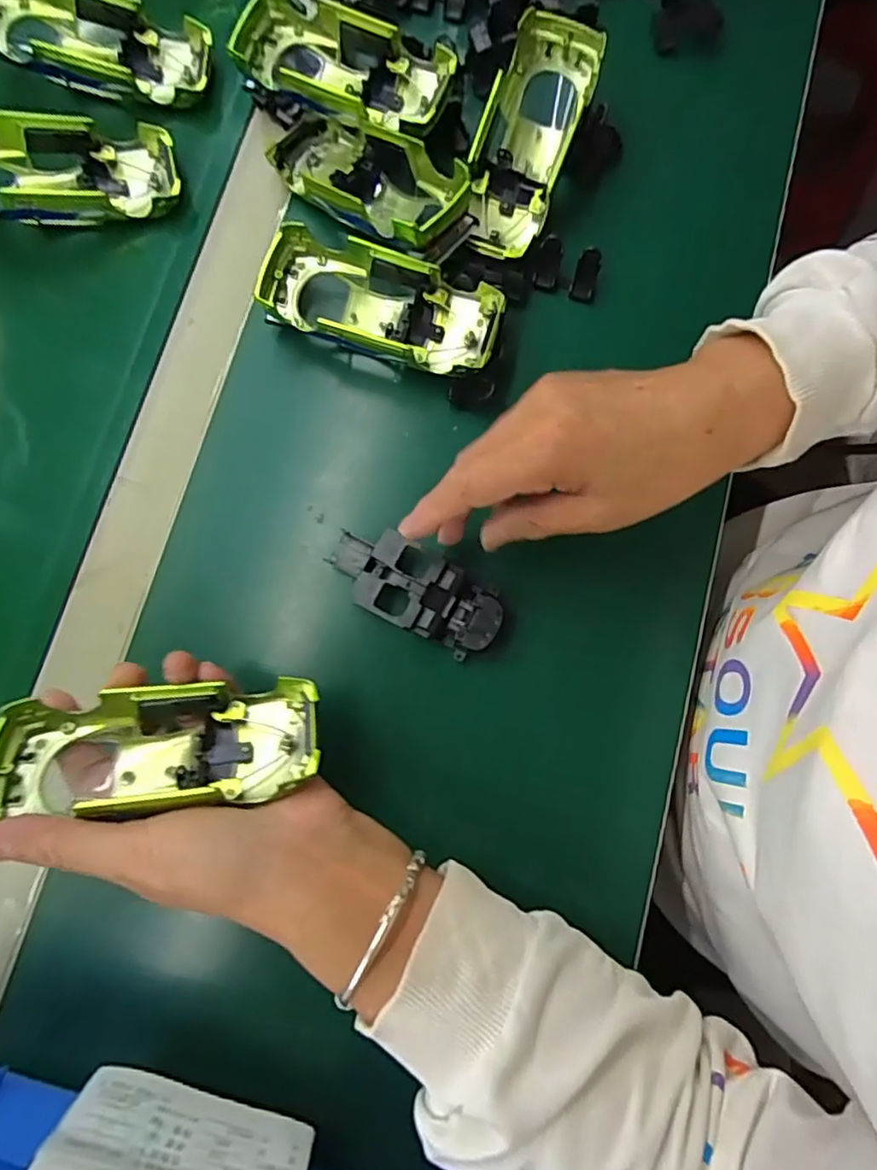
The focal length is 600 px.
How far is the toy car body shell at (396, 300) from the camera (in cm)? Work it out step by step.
Edge pixels: (261, 264), (499, 341)
Real size ≈ 14.2 cm
Apparent size = √((499 − 261)² + (341 − 264)²) = 250 px
Distance from the camera = focal length × real size ÷ apparent size = 600 × 14.2 ÷ 250 = 34.1 cm
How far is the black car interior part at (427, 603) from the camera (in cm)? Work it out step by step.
Edge pixels: (336, 546), (500, 633)
Real size ≈ 10.0 cm
Apparent size = √((500 − 336)² + (633 − 546)²) = 186 px
Distance from the camera = focal length × real size ÷ apparent size = 600 × 10.0 ÷ 186 = 32.3 cm
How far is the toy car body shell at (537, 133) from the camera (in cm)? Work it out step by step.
Edge pixels: (571, 18), (481, 253)
Real size ≈ 15.2 cm
Apparent size = √((571 − 481)² + (253 − 18)²) = 252 px
Distance from the camera = focal length × real size ÷ apparent size = 600 × 15.2 ÷ 252 = 36.2 cm
